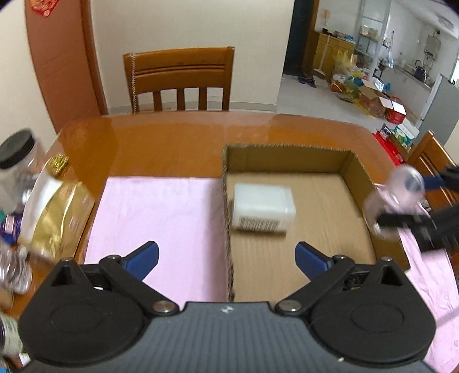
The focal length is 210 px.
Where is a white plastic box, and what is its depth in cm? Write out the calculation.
Pixel: (263, 208)
Edges: (232, 205), (295, 211)
Size in the image = sqrt((295 - 232)^2 + (211 - 205)^2) = 63 px
Actual size ≈ 8.3 cm
Depth = focal length * actual size / size in the image = 210 * 8.3 / 63 = 27.7 cm
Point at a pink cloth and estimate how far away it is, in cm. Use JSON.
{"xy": [161, 212], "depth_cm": 32.2}
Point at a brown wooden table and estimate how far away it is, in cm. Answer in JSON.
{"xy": [178, 141], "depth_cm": 44.2}
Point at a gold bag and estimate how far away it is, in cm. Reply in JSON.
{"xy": [57, 218], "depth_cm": 23.5}
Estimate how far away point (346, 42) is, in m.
2.472
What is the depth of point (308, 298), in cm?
6.3
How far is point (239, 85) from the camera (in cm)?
186.0
